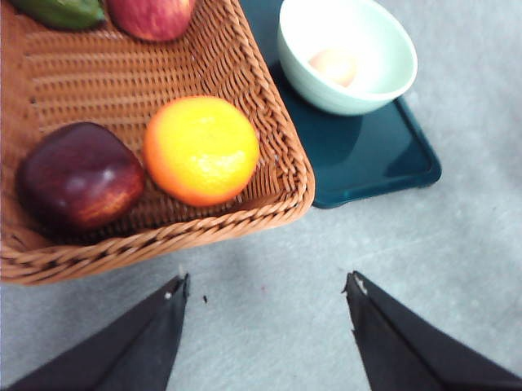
Compared with panning left, does panning the camera right carry less or more chance of the green avocado blocking the middle of the view?
less

Starting a slow upward pan at the bottom of the picture, which would a viewer see before the other: the green avocado or the orange at (200,142)?
the orange

If the picture were mirrored top-to-bottom, would the red apple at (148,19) then sit nearer the top edge than the orange at (200,142)?
no

If the egg at (336,64) tows the green avocado behind it, which way is the pair heading in the image, right or left?
right

